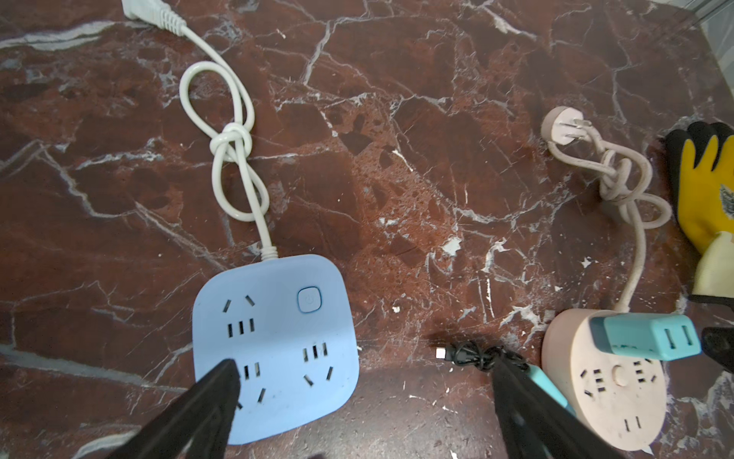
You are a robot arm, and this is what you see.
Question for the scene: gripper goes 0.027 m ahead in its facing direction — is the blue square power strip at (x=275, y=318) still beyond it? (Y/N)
Y
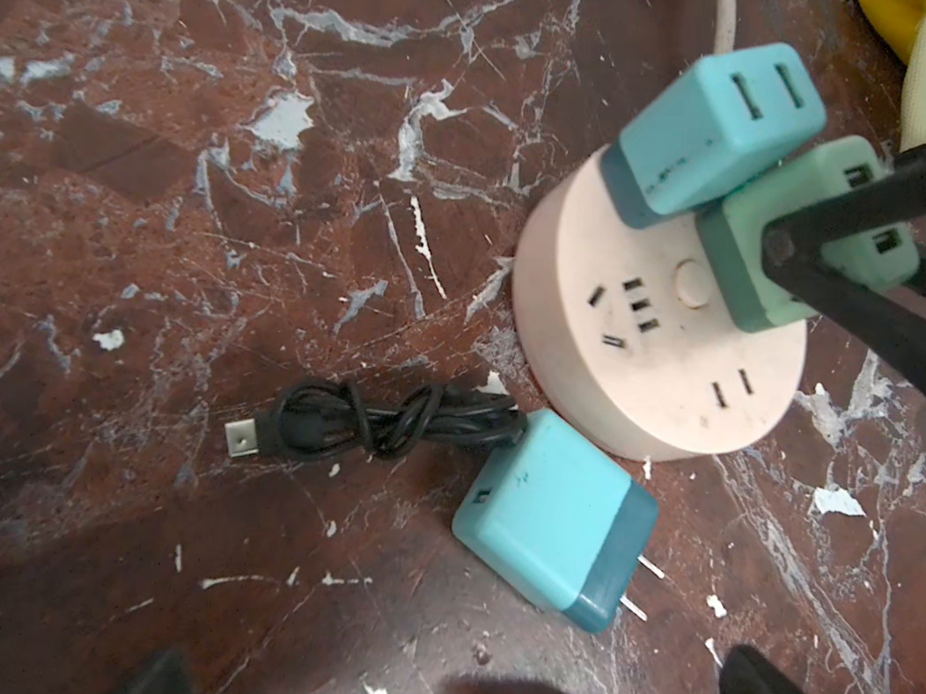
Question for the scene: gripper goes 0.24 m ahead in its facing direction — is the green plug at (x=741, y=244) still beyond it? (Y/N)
N
